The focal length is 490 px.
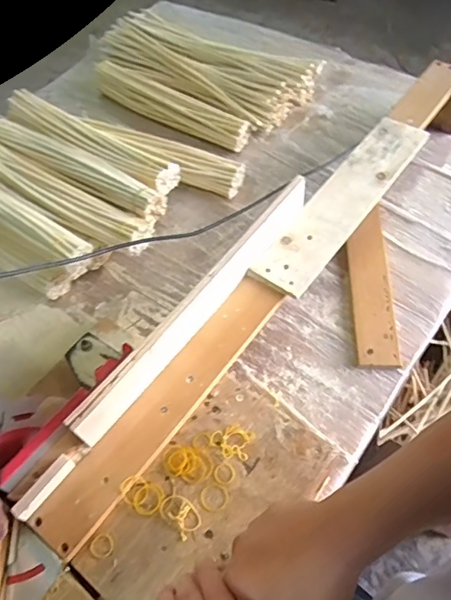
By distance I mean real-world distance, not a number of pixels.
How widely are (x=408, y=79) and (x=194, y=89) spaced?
0.44 metres

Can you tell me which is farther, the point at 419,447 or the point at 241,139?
the point at 241,139

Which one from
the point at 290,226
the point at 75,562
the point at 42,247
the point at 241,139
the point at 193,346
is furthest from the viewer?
the point at 241,139

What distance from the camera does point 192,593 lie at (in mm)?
378

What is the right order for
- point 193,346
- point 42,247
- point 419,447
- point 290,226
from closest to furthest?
point 419,447 → point 193,346 → point 290,226 → point 42,247

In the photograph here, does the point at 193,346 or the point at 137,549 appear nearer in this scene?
the point at 137,549

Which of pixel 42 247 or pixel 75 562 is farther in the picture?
pixel 42 247

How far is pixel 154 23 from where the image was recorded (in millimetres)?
1127

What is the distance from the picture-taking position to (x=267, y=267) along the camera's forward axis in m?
0.65

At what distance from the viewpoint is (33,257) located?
0.79m

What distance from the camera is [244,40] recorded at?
1.19m

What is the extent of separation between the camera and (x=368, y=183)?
2.356ft

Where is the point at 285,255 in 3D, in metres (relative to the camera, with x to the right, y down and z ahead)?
(0.080, -0.059, 0.658)

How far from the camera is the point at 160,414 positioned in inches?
21.99

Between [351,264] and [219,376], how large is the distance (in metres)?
0.34

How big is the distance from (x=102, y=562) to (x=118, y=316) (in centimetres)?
38.2

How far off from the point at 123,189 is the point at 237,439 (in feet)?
1.51

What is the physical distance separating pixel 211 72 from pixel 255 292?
0.60 meters

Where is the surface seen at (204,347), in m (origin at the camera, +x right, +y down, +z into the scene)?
(-0.026, 0.058, 0.604)

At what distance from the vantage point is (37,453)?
530mm

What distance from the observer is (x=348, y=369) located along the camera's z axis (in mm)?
720

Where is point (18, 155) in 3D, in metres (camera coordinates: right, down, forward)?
(-0.366, -0.255, 0.872)

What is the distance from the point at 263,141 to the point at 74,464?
698 mm
